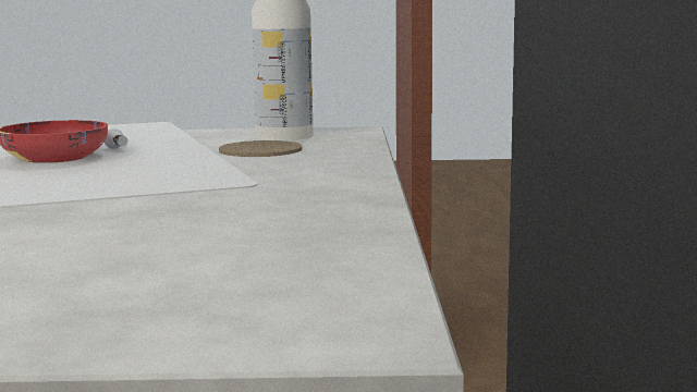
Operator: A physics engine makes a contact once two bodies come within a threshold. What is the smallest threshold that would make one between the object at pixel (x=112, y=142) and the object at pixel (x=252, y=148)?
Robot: 9.7 cm.
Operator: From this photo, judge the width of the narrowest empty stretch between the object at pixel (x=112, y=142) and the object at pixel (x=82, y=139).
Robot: 1.2 cm.
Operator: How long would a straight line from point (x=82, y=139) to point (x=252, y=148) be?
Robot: 17.4 cm.
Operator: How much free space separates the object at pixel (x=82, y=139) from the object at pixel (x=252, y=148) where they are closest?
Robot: 11.6 cm.
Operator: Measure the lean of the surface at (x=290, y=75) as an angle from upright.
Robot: 0°.
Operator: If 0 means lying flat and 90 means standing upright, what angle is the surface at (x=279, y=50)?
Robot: 90°.
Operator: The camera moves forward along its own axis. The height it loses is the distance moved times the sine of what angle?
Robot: 12°.
